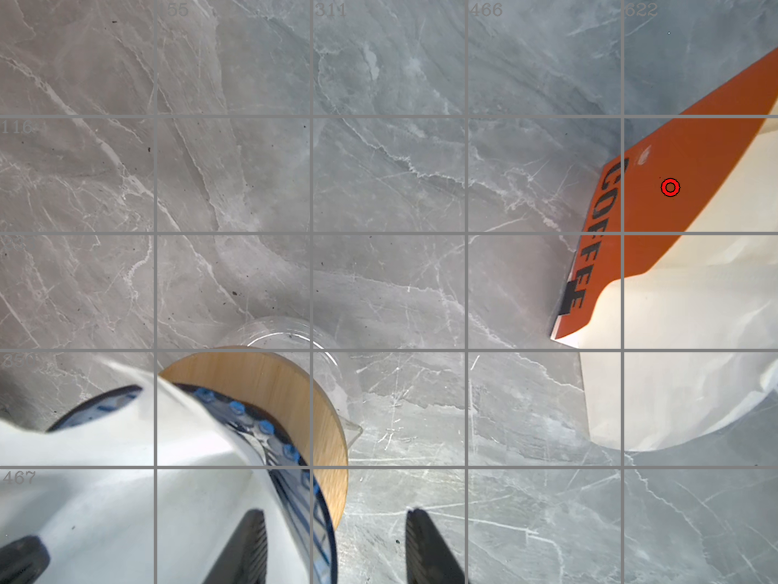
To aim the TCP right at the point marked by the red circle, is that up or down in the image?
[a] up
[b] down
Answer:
a
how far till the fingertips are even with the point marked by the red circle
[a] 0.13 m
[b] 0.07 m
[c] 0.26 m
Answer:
a
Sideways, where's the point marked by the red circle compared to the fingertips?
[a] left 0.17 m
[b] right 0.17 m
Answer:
b
